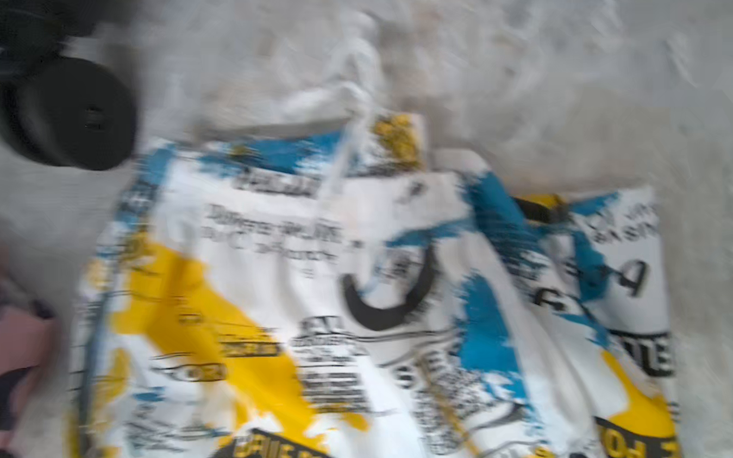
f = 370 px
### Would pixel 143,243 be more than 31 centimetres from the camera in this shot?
No

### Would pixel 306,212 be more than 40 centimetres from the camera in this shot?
No

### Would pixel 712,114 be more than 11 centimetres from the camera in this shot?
Yes

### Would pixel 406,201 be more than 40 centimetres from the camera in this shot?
No

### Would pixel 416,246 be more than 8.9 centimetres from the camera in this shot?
Yes

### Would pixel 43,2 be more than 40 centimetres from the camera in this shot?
No

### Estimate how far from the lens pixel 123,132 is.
About 25.5 centimetres

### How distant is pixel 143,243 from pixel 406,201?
About 14.5 centimetres

